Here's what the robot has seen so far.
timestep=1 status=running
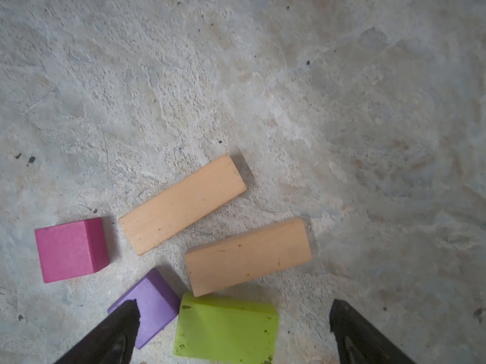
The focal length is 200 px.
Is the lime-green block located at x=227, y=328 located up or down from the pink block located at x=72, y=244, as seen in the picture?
down
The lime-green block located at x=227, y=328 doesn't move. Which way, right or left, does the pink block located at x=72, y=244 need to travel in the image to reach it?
right
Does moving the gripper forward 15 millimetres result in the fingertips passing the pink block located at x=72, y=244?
No
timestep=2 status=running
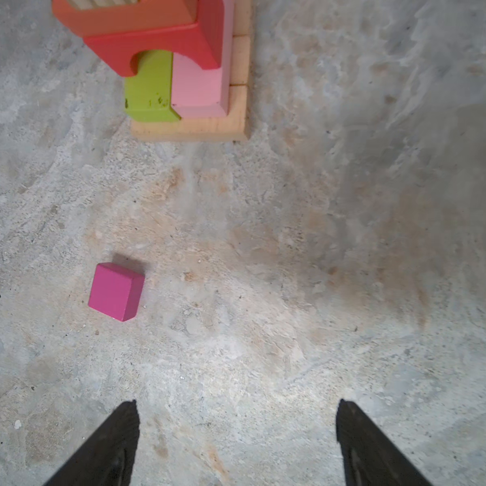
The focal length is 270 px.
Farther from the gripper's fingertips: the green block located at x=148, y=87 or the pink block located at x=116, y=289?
green block
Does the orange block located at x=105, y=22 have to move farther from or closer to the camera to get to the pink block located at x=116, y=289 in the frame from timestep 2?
farther
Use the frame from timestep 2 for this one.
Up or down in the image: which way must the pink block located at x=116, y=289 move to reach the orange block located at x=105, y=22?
up
